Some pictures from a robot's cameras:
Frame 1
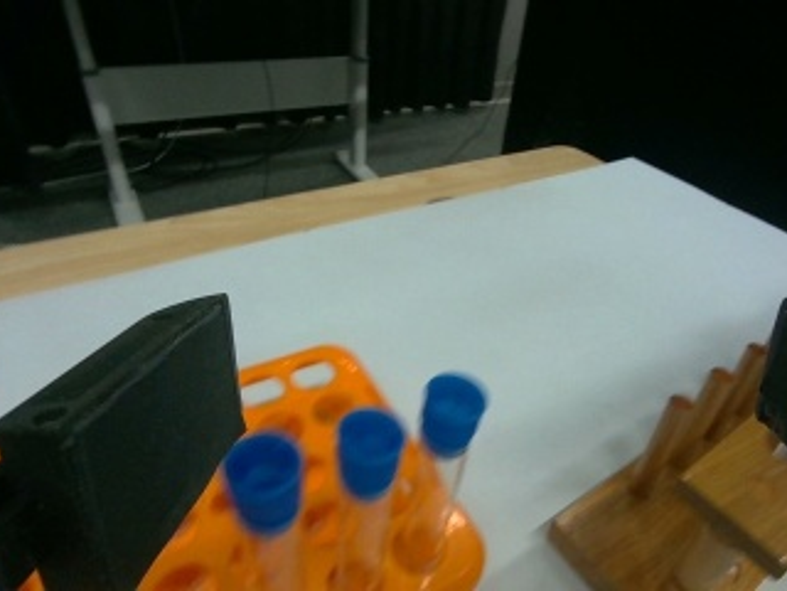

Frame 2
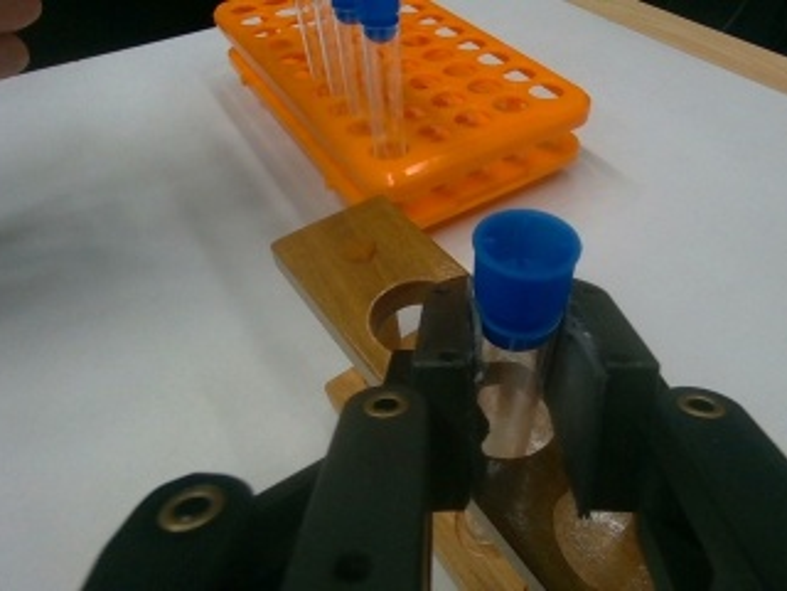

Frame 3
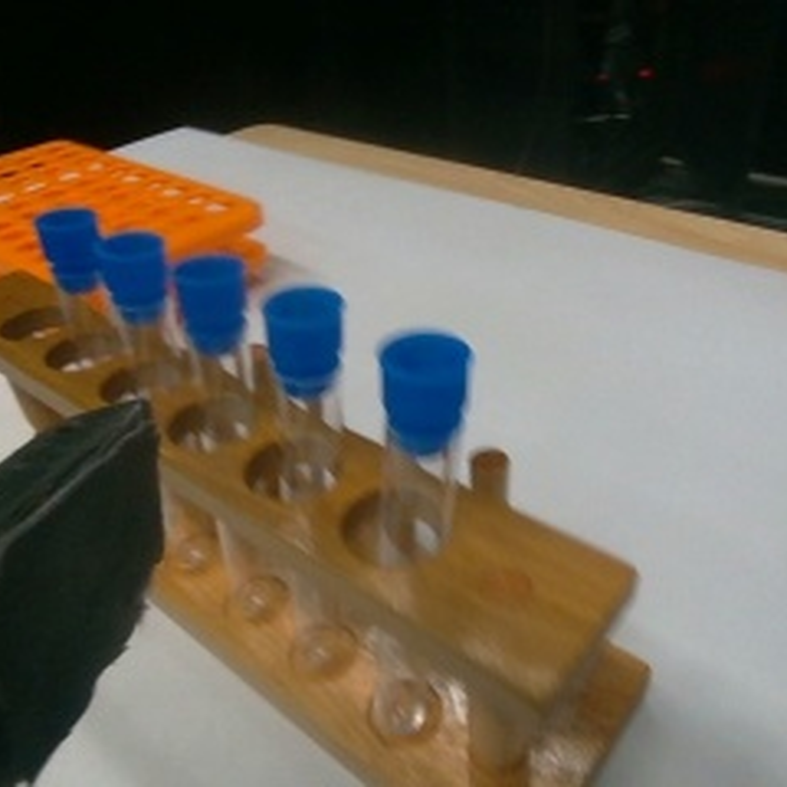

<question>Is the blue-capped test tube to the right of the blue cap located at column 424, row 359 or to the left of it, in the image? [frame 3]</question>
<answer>left</answer>
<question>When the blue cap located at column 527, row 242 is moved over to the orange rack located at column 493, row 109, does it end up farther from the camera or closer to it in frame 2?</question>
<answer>farther</answer>
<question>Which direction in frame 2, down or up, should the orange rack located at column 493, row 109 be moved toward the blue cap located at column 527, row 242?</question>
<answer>down</answer>
